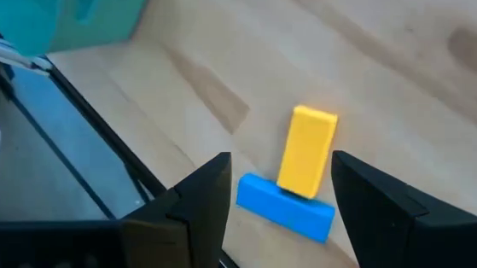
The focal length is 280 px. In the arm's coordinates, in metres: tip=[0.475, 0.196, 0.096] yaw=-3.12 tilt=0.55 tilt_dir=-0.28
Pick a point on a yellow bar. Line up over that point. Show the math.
Yellow bar: pixel (307, 150)
Going straight down, the gripper lands at: (344, 118)
Offset right in the picture ≈ -0.019 m
Offset up in the picture ≈ -0.023 m
Picture right, in the arm's axes = (cos(yaw), sin(yaw)) = (cos(-3.12), sin(-3.12)) = (-1.000, -0.022)
Picture up, in the arm's axes = (-sin(yaw), cos(yaw)) = (0.022, -1.000)
Move = offset right × picture right + offset up × picture up = -0.019 × (-1.000, -0.022) + (-0.023) × (0.022, -1.000) = (0.018, 0.023) m
Goal = tip + move = (0.475, 0.196) + (0.018, 0.023) = (0.493, 0.219) m
Length of the move = √(0.018² + 0.023²) = 0.029 m
Already lined up (within 0.02 m)? 0.029 ≥ 0.02, so no
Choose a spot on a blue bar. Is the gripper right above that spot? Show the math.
Blue bar: pixel (285, 206)
Going straight down, the gripper lands at: (344, 118)
Offset right in the picture ≈ -0.034 m
Offset up in the picture ≈ -0.068 m
Picture right, in the arm's axes = (cos(yaw), sin(yaw)) = (cos(-3.12), sin(-3.12)) = (-1.000, -0.022)
Picture up, in the arm's axes = (-sin(yaw), cos(yaw)) = (0.022, -1.000)
Move = offset right × picture right + offset up × picture up = -0.034 × (-1.000, -0.022) + (-0.068) × (0.022, -1.000) = (0.033, 0.069) m
Goal = tip + move = (0.475, 0.196) + (0.033, 0.069) = (0.508, 0.265) m
Length of the move = √(0.033² + 0.069²) = 0.076 m
Lined up (within 0.02 m)? 0.076 ≥ 0.02, so no
